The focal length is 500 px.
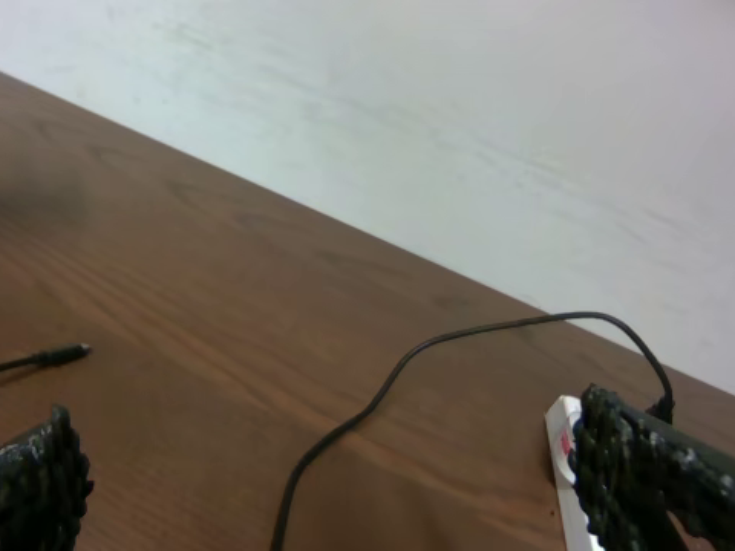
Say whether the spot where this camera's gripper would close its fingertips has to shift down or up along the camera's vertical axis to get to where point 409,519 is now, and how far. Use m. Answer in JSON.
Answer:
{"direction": "down", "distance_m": 0.108}

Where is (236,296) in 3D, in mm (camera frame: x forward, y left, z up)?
(417, 113, -18)

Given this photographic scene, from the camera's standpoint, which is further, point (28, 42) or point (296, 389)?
point (28, 42)

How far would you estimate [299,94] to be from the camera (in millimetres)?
584

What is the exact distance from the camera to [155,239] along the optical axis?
44.6 cm

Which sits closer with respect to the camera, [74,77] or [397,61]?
[397,61]

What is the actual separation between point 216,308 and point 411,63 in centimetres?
34.5

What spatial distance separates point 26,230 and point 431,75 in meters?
0.43

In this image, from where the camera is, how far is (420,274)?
58.3 centimetres

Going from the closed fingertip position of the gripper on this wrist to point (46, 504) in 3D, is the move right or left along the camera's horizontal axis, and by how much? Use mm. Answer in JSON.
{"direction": "left", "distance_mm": 45}

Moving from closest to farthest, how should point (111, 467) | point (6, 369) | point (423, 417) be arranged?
point (111, 467) → point (6, 369) → point (423, 417)

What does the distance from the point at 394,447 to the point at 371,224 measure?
0.34 m

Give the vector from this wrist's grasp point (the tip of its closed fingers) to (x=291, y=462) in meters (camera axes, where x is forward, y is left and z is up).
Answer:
(0.201, 0.036, -0.078)

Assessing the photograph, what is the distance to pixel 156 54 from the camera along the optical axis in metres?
0.60

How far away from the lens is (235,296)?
1.366 ft

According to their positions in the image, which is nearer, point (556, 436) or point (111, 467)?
point (111, 467)

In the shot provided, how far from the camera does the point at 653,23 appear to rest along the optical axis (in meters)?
0.50

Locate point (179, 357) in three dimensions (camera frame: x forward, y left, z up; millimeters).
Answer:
(332, 130, -57)

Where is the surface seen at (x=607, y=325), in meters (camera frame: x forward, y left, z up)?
(0.615, -0.280, -0.059)

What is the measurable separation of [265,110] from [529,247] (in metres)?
0.35

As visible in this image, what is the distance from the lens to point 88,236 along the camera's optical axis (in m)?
0.41

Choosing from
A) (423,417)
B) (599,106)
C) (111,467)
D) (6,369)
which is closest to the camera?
(111,467)

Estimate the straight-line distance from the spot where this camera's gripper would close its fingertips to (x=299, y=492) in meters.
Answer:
0.21

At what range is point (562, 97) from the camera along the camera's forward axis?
53.3 centimetres

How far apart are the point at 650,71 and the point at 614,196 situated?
12.5cm

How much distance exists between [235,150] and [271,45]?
13.7 centimetres

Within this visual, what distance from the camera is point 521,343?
53.0 centimetres
